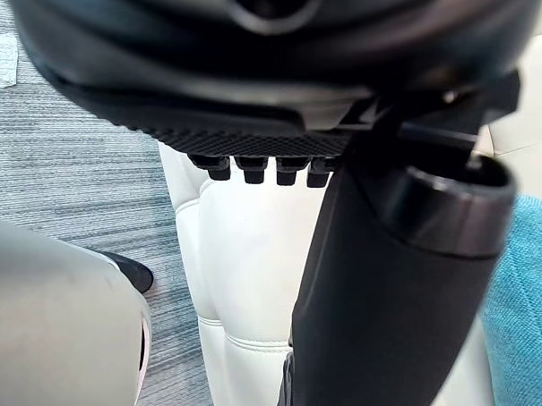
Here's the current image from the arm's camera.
Of the cushion located at (x=526, y=295) and the point at (x=317, y=351), the one nearer the lens is the point at (x=317, y=351).
From the lens, the point at (x=52, y=52) is about forty-four millimetres away.
The 3D distance between the point at (x=110, y=61) and the cushion located at (x=526, y=295) comes to two hundred fifty-seven millimetres.
Going straight from the point at (x=102, y=172) to the point at (x=317, y=351) covers six hundred thirty-four millimetres.
The depth of the point at (x=63, y=181) is five hundred thirty-six millimetres.
